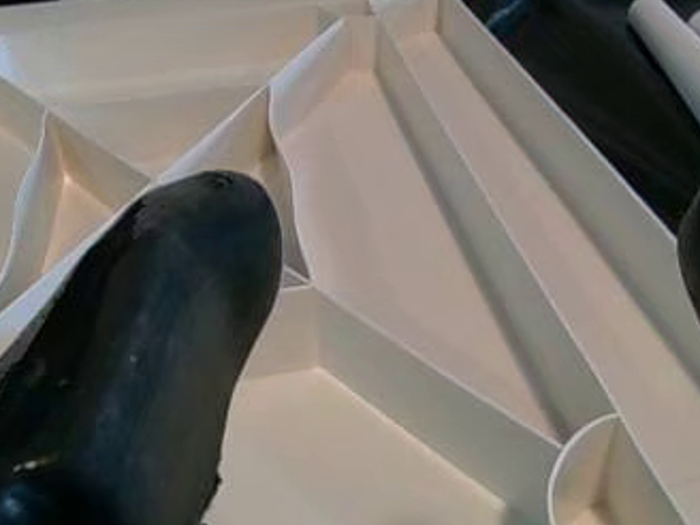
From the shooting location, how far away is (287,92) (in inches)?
14.64

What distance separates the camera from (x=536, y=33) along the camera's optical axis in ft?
1.59

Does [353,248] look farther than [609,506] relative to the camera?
Yes

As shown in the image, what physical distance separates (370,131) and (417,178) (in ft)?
0.14

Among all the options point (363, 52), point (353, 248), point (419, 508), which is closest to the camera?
point (419, 508)

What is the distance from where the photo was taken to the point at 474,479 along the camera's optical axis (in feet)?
0.68

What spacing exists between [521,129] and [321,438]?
0.573 ft

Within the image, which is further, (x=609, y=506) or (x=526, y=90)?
(x=526, y=90)

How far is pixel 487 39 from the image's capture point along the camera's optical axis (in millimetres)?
408

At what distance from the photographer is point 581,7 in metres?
0.48

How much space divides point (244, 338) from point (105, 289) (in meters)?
0.02

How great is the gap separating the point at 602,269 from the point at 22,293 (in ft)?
0.58

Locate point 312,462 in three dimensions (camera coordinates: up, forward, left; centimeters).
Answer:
(-4.7, 21.5, 0.8)

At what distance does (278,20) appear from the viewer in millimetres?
434

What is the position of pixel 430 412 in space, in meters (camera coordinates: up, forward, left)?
(-0.036, 0.217, -0.020)

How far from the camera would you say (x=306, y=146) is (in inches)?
13.73

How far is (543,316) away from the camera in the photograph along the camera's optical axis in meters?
0.24

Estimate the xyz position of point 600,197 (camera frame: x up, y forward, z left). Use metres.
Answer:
(0.022, 0.290, -0.085)

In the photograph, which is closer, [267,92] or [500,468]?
[500,468]

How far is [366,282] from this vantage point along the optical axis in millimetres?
268

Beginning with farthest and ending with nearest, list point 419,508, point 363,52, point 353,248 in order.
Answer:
1. point 363,52
2. point 353,248
3. point 419,508

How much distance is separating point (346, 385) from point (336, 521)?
42mm
